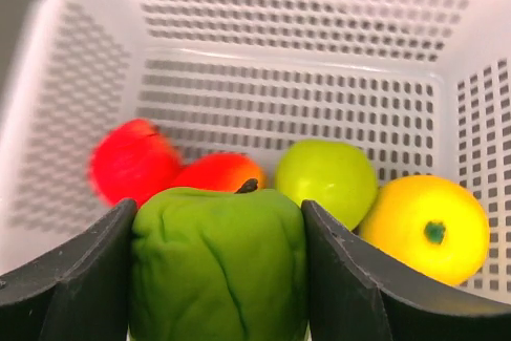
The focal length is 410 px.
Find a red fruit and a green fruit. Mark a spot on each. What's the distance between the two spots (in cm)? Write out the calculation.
Red fruit: at (135, 163), depth ≈ 28.6 cm
Green fruit: at (219, 280), depth ≈ 10.9 cm
Offset in the image plane ≈ 6.9 cm
Depth offset = 28.6 − 10.9 = 17.7 cm
Straight-line distance = √(offset in the image plane² + depth offset²) = √(6.9² + 17.7²) = 19.0 cm
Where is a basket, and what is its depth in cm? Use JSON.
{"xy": [255, 45], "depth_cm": 35.9}
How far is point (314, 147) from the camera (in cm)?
28.2
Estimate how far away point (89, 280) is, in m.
0.08
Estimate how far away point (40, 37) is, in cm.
27.8
